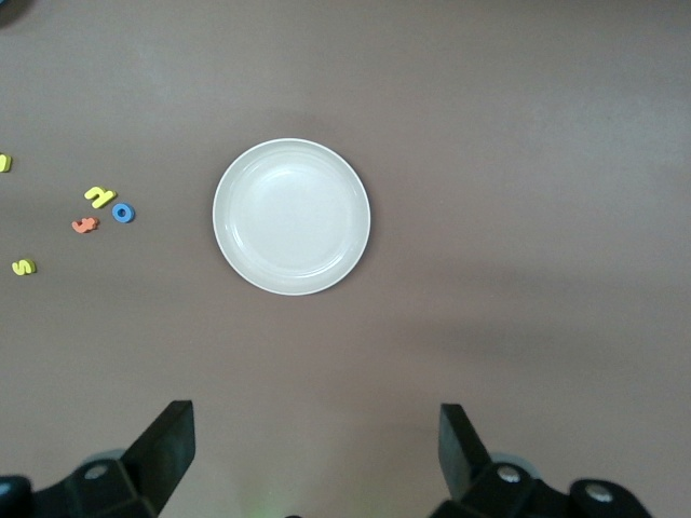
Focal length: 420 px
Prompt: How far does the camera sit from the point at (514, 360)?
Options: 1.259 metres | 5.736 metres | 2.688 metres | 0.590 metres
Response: 0.590 metres

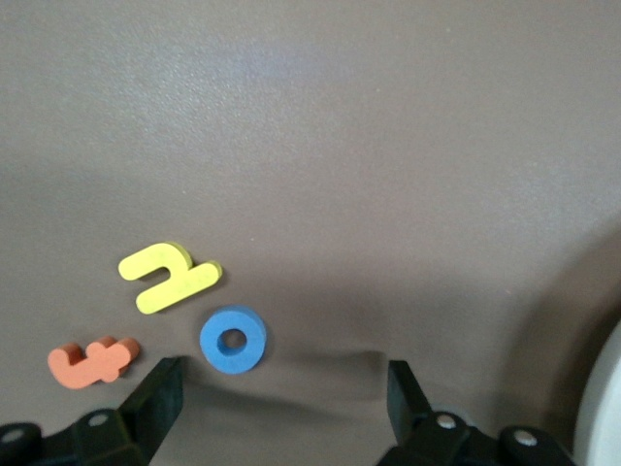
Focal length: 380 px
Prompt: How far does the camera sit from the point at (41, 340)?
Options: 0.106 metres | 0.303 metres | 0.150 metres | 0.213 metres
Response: 0.150 metres

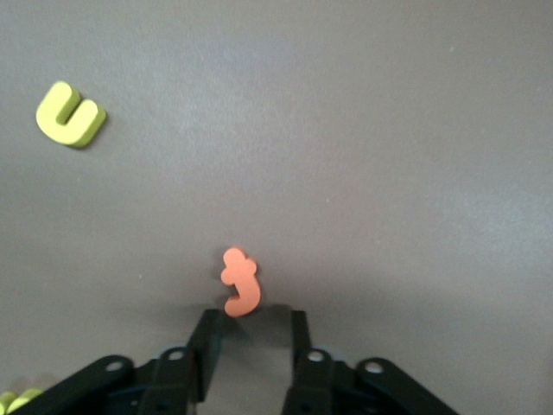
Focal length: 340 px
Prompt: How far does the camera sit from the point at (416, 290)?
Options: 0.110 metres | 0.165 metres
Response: 0.165 metres

